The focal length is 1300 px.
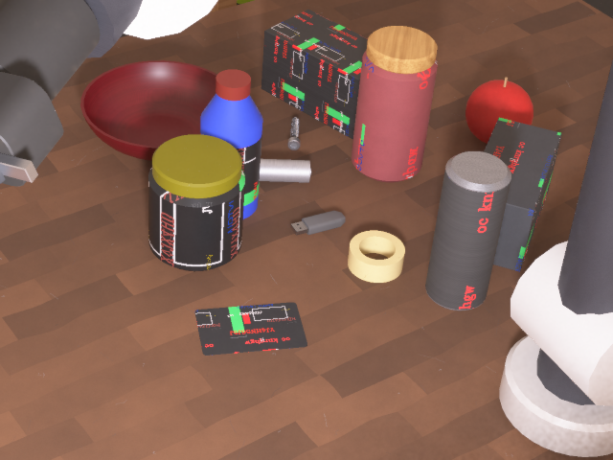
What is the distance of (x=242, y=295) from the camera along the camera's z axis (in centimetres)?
109.6

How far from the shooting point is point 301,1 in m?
1.50

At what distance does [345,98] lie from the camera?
1.27 metres

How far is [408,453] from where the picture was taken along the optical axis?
971 millimetres

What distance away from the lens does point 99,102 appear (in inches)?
49.86

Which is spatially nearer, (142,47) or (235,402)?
(235,402)

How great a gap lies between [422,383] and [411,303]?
0.313 feet

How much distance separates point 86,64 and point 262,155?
0.784ft

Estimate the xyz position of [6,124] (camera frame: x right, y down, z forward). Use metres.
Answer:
(-0.137, -0.048, 0.593)

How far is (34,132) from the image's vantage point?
60.7cm

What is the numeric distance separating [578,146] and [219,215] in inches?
16.66

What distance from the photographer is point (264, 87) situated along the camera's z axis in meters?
1.34

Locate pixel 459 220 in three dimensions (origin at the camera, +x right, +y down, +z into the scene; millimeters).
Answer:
(122, -7, 1039)

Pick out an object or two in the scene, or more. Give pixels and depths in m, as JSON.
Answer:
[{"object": "jar", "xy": [195, 202], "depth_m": 1.065}]

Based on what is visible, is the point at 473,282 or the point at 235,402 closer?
the point at 235,402

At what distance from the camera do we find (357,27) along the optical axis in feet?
4.81

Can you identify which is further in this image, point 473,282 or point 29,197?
point 29,197

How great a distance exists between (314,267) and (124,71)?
1.020 ft
